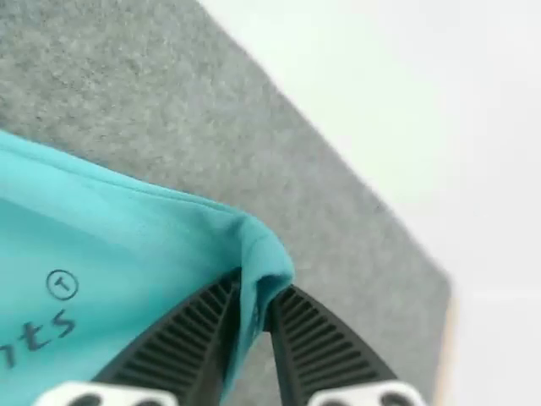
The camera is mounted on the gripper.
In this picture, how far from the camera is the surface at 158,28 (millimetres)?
roughly 293 mm
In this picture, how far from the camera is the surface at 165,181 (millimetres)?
roughly 276 mm
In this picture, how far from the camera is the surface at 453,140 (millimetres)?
roughly 353 mm
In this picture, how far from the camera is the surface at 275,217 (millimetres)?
roughly 338 mm
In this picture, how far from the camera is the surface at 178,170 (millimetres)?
roughly 284 mm
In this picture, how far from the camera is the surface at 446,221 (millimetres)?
roughly 441 mm
